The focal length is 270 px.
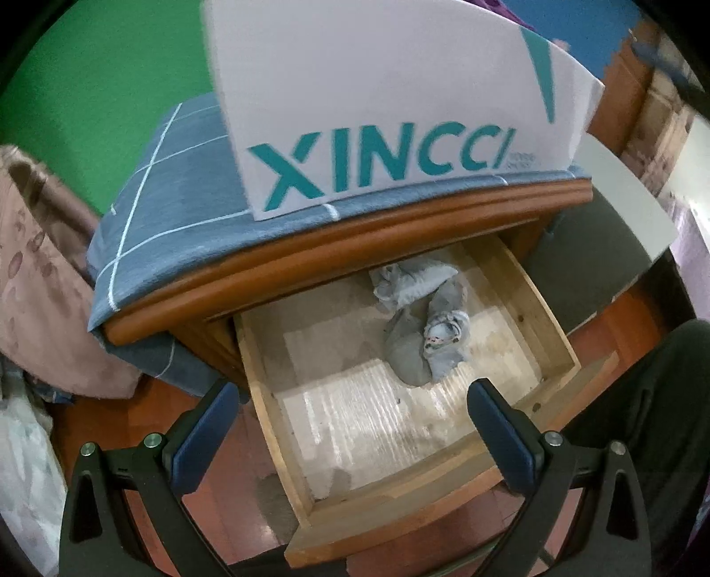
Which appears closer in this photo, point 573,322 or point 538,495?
point 538,495

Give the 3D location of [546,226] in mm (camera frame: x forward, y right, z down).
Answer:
(290, 258, -101)

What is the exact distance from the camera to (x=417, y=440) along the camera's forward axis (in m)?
0.279

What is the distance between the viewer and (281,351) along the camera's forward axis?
325mm

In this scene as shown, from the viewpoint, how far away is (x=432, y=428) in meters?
0.286

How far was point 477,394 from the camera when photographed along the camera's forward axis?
0.094 metres

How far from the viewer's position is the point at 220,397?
9.0 cm

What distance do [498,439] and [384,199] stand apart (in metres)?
0.124

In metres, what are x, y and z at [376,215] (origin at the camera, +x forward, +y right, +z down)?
(0.139, 0.012, -0.045)

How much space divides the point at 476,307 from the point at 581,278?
0.208 m

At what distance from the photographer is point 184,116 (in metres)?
0.234

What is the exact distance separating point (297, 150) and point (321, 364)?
25.9 cm

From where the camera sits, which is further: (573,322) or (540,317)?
(573,322)

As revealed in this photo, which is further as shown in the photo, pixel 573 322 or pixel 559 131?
pixel 573 322

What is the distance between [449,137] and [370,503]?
27.9 cm

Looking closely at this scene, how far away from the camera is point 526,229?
0.301m

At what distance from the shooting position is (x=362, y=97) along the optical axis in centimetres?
9.2

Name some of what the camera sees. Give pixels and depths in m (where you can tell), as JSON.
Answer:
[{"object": "white XINCCI box", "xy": [381, 102], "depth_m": 0.097}, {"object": "wooden drawer", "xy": [492, 472]}, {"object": "blue checked cloth", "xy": [178, 213], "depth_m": 0.134}]
